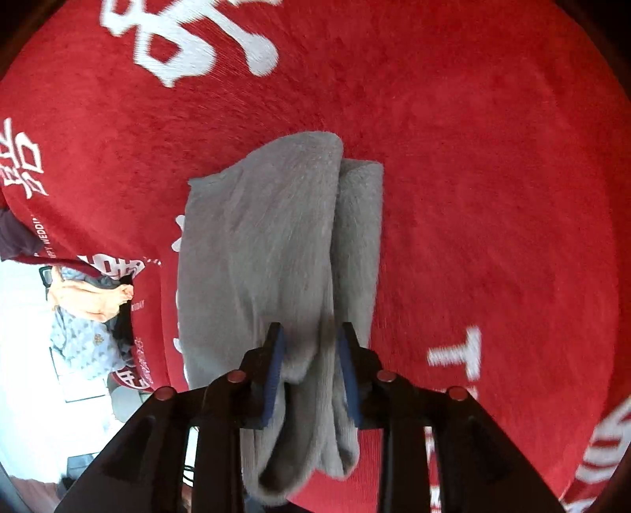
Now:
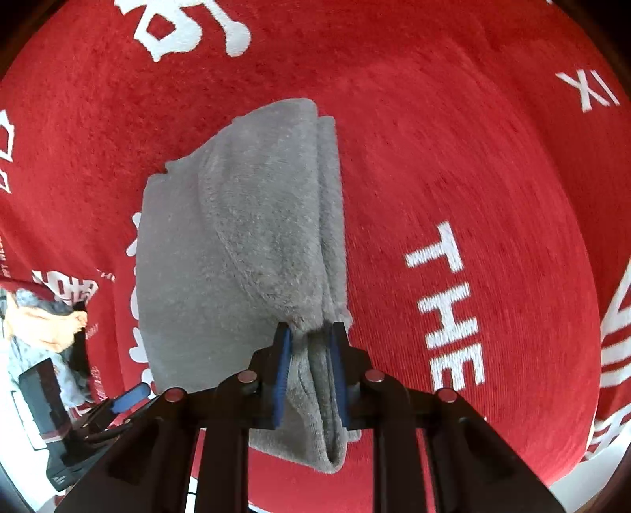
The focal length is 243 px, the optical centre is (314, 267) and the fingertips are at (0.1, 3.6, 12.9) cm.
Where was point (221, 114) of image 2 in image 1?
[258, 133]
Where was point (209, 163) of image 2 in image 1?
[236, 193]
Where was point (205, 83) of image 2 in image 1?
[232, 104]
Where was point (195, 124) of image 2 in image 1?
[231, 143]
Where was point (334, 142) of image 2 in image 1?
[377, 196]
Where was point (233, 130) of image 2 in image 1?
[259, 159]
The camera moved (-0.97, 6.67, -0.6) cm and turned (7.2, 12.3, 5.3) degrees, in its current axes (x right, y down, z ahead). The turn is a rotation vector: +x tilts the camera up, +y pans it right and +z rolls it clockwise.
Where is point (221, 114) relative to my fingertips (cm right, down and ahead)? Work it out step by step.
Same point in image 1: (258, 133)
Lens distortion: too large to triangulate
Depth by eye ≈ 20.1 cm
Right of the camera ≈ -9.7 cm
Down from the camera ≈ -16.0 cm
From the fingertips = (right, down, depth) − fingertips = (-9.7, -16.0, 20.1) − (0.1, 3.6, 12.9) = (-9.8, -19.6, 7.2) cm
If I closed now, would that point be between the fingertips? no
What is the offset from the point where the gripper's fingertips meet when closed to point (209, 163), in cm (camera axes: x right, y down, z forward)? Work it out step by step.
Same point in image 1: (236, 193)
Lens distortion: too large to triangulate
Depth by eye ≈ 17.2 cm
Right of the camera ≈ -8.6 cm
Down from the camera ≈ -8.5 cm
From the fingertips = (right, down, depth) − fingertips = (-8.6, -8.5, 17.2) − (0.1, 3.6, 12.9) = (-8.7, -12.1, 4.3) cm
If I closed now, would that point be between the fingertips? no
